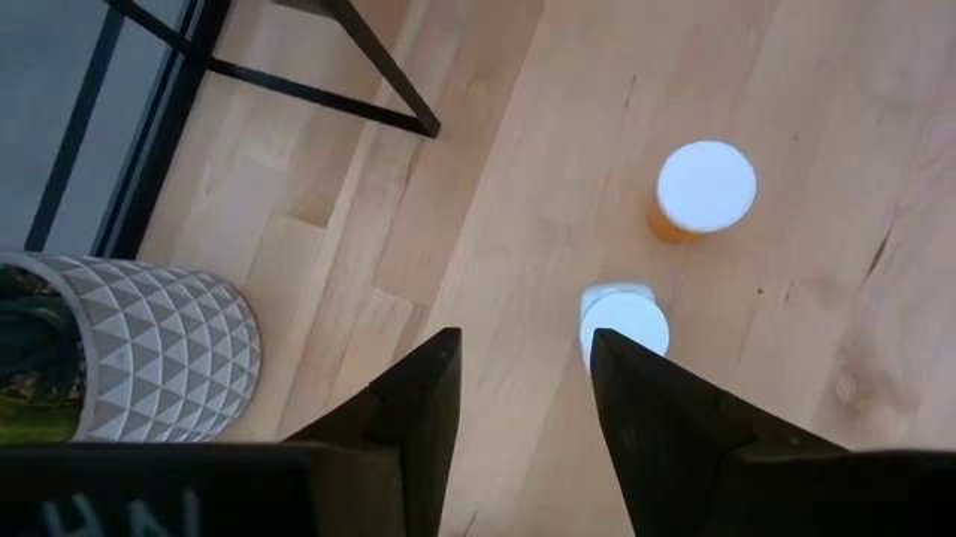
The camera defines the axes x right, y down, z forward. What's the position of the plant relative to it in centimetres?
(-19.8, 3.4, 21.5)
